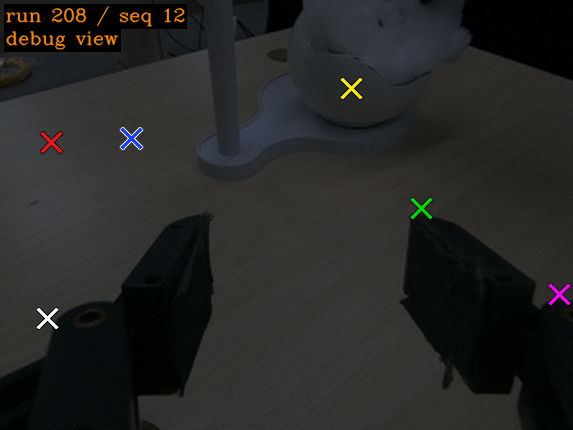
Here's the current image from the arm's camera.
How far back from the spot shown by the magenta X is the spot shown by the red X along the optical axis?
106 mm.
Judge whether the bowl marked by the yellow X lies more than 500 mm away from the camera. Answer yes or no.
No.
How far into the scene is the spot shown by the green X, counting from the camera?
318 mm.
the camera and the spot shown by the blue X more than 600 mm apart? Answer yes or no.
No.
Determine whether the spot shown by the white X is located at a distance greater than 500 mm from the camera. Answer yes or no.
No.
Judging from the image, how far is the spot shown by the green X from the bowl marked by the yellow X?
115 mm.
